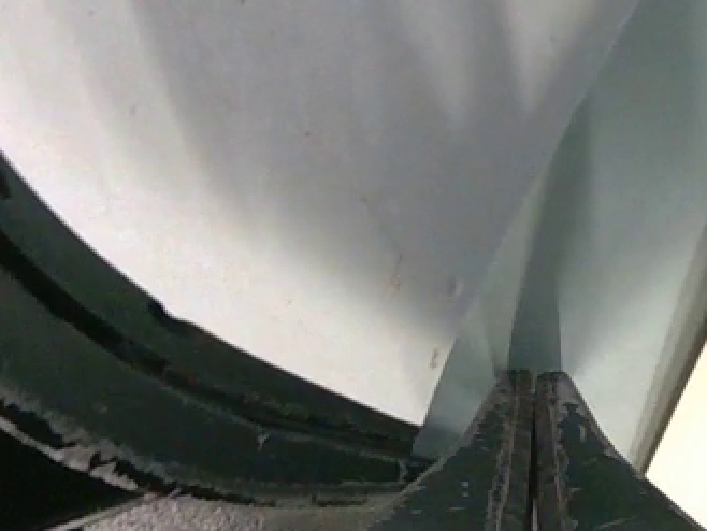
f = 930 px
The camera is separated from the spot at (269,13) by 167mm.
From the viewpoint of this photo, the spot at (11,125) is 231mm away.
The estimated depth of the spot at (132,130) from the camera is 206mm.
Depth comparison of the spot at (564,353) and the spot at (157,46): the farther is the spot at (157,46).
